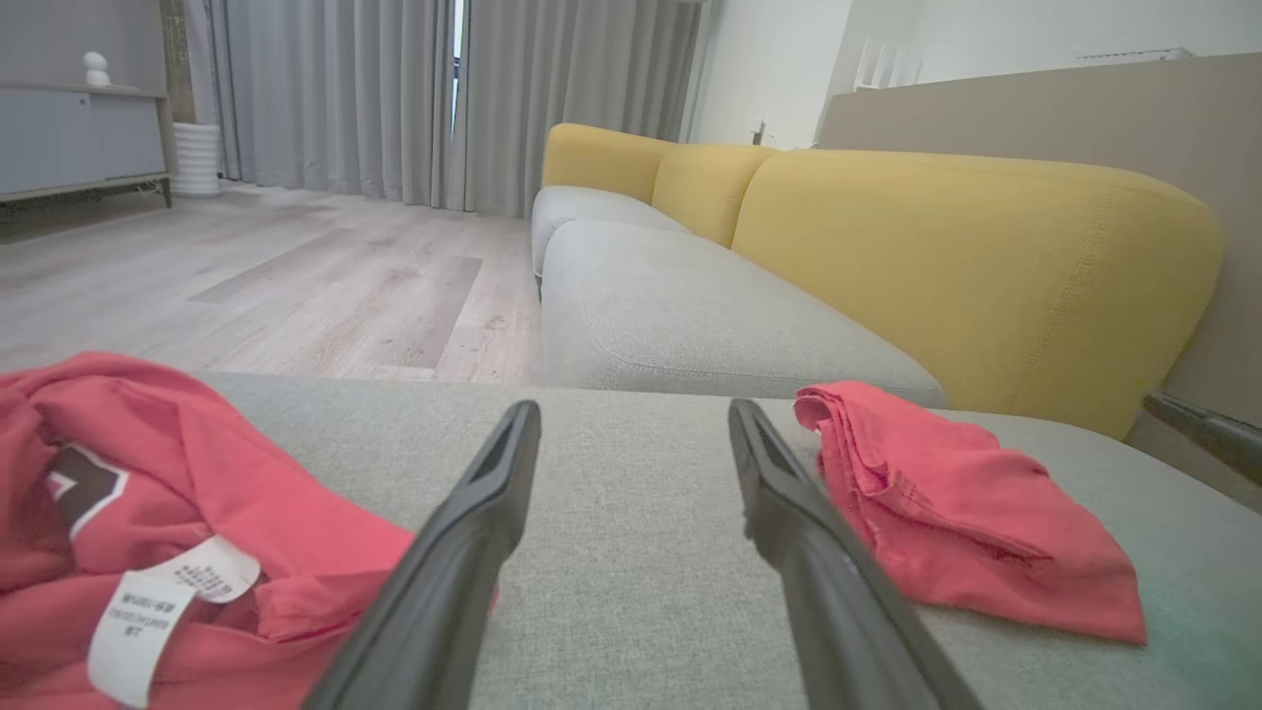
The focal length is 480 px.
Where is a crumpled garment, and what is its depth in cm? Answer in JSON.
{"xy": [196, 514], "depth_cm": 17.4}
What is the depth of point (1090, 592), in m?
0.233
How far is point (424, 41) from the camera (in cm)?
289.7
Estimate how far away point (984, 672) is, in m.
0.205
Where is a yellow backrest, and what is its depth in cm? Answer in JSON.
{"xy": [966, 247], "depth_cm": 76.2}
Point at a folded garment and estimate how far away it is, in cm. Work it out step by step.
Position in the image: (946, 514)
Endpoints: (817, 465), (1137, 584)
Span in pixels = √((1137 - 817)² + (584 - 465)²) = 341 px
True span ≈ 17.4 cm
Distance from the camera = focal length × true span / span in pixels = 480 × 17.4 / 341 = 24.5 cm
